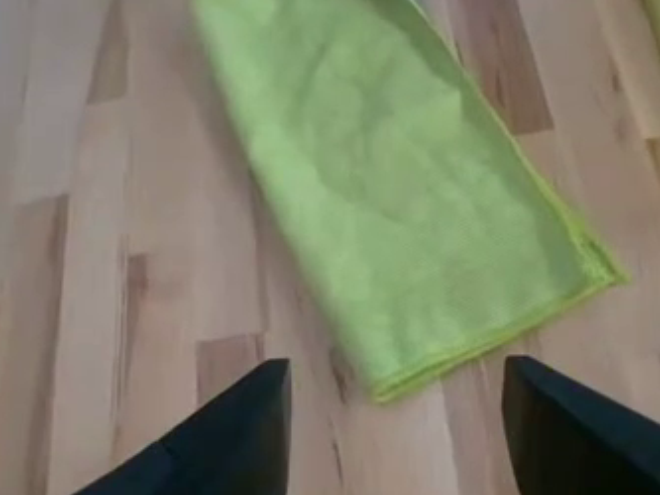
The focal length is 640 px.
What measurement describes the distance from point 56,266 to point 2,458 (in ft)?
0.381

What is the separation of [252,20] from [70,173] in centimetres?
16.1

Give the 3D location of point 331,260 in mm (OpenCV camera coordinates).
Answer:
(1, 7, 360)

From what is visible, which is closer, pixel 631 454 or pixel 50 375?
pixel 631 454

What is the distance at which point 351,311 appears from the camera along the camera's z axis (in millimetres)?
345

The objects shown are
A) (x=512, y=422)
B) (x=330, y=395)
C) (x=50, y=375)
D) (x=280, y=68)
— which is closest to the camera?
(x=512, y=422)

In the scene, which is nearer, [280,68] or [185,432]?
[185,432]

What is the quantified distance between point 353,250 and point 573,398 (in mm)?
276

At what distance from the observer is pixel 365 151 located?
0.385m

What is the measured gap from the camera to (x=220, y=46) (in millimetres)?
445

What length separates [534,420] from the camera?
0.089 meters

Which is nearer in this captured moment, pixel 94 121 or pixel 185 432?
pixel 185 432

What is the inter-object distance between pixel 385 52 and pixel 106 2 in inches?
8.86

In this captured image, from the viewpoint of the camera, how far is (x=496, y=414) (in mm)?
307

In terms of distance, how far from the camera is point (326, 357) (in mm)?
338

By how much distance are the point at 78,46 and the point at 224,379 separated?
283 millimetres

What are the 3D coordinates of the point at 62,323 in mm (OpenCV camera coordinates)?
(-159, 46, 382)

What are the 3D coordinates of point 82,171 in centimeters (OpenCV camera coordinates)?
(-16.3, -5.0, 42.6)

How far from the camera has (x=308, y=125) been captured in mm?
402

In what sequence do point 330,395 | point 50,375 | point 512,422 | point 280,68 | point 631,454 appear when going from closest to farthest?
point 631,454 < point 512,422 < point 330,395 < point 50,375 < point 280,68

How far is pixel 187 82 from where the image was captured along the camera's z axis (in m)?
0.438

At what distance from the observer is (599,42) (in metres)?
0.381

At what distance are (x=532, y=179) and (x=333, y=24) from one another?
17.3cm
